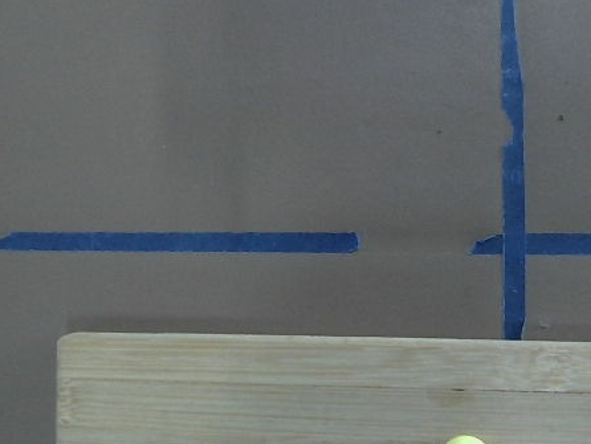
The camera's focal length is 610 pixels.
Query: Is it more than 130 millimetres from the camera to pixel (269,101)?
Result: Yes
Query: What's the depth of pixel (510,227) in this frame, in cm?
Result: 27.8 centimetres
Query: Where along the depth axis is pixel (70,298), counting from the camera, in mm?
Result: 329 millimetres
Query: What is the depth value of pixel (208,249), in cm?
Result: 31.2 centimetres
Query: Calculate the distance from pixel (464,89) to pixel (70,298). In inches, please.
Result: 8.9 inches
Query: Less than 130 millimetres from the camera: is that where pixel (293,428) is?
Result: No
